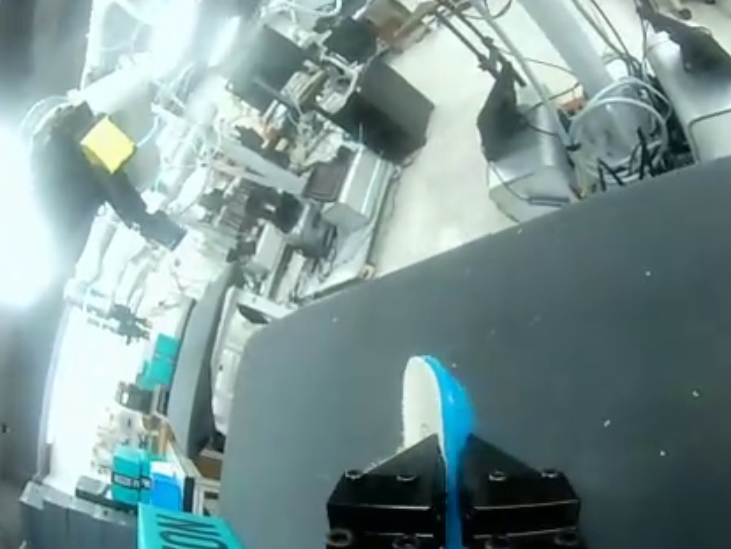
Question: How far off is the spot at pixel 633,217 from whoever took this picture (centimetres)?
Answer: Its depth is about 16.6 cm.

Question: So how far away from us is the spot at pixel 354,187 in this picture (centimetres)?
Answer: Depth: 195.9 cm.

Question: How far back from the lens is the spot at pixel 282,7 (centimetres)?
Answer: 335.5 cm from the camera.

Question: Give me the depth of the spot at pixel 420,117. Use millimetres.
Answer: 2088 mm.

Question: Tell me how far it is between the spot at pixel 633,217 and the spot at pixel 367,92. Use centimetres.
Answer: Best guess: 194.4 cm.

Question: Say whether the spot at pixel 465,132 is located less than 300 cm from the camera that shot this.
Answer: Yep.

